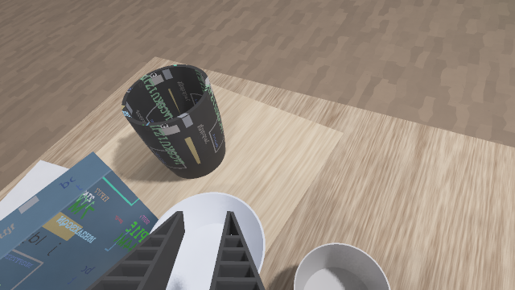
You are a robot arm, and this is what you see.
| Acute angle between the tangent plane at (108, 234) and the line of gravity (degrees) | 0 deg |
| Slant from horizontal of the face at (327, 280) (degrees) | 0 deg |
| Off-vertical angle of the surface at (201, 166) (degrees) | 8 deg |
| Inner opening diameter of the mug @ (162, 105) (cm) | 8.7 centimetres |
